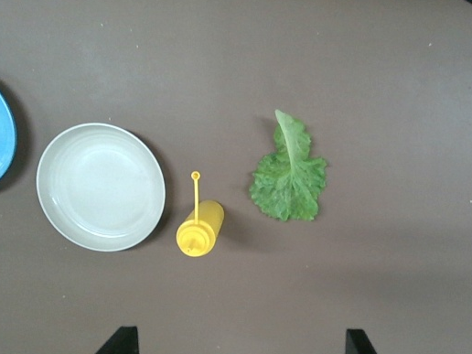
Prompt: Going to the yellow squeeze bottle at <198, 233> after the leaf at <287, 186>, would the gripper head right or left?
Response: left

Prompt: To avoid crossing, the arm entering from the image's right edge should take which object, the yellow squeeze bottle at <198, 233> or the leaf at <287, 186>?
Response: the leaf

